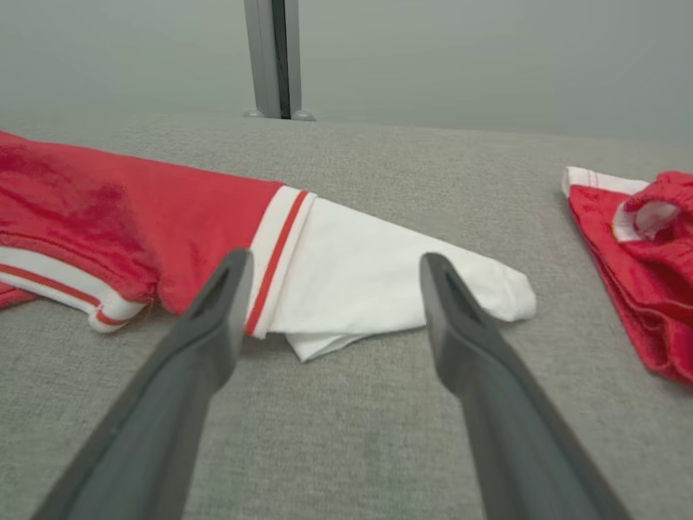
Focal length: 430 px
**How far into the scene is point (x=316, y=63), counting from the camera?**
59.5 centimeters

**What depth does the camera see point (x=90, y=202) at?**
18.3 centimeters

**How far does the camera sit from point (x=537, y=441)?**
6.5 centimeters

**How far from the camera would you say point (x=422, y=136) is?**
34.0 centimeters

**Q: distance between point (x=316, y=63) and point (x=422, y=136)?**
32.9 centimeters

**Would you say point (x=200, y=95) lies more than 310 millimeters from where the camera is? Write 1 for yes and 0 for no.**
1

